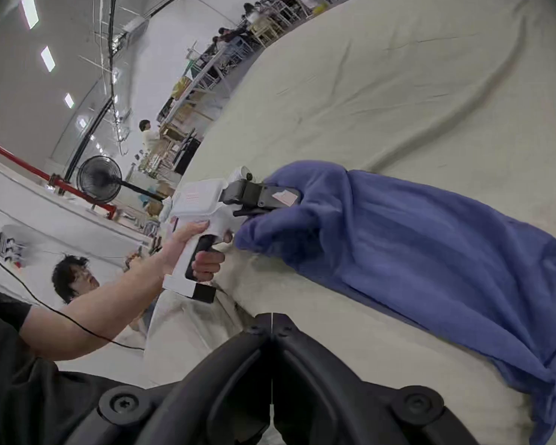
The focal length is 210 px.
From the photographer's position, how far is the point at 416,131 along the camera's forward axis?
0.793 feet

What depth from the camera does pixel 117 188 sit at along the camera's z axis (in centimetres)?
118.1

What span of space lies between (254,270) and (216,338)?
152 millimetres

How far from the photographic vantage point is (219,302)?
1.344 ft

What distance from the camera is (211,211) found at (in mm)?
335

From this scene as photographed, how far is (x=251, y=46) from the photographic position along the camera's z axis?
459.0 centimetres

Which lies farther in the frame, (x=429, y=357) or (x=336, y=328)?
(x=336, y=328)

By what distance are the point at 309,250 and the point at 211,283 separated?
0.272 meters

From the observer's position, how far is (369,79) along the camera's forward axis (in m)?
0.348

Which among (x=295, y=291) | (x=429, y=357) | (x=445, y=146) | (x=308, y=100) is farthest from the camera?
(x=308, y=100)

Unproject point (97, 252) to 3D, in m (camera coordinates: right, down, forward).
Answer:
(-1.723, 0.271, 1.545)

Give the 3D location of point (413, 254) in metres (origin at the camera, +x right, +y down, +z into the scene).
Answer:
(0.147, 0.034, 0.199)

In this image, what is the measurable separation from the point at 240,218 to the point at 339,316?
0.702 ft

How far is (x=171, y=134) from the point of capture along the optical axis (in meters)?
3.504

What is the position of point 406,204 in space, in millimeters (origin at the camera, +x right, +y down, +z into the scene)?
(146, -22, 215)

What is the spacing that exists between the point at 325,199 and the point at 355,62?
0.408m

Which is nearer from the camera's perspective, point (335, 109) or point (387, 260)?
point (387, 260)

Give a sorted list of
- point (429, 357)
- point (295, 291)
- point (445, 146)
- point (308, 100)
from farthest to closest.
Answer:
point (308, 100) → point (295, 291) → point (445, 146) → point (429, 357)

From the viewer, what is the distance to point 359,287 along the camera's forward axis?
0.224m

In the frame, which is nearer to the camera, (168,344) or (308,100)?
(168,344)

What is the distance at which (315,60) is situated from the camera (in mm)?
560

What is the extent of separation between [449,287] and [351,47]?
0.621m

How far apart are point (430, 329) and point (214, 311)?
370 mm
